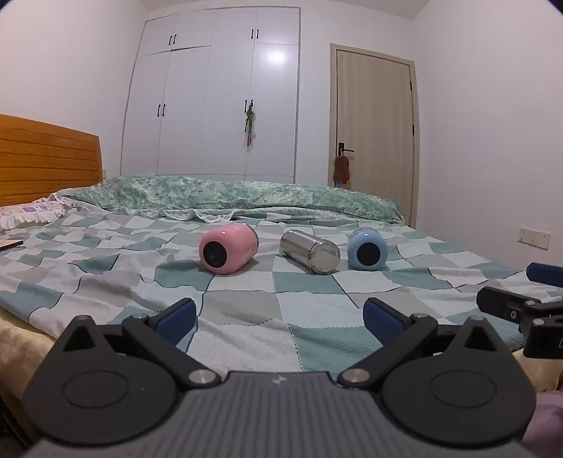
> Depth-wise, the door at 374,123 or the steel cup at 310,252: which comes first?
the steel cup
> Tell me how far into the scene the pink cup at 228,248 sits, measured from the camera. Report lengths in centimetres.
approximately 41.7 centimetres
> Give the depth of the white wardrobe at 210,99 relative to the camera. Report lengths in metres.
approximately 2.079 metres
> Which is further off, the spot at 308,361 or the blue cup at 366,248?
the blue cup at 366,248
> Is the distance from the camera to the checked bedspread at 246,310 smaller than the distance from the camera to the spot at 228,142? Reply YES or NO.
YES
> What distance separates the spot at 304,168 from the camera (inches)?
approximately 86.8 inches
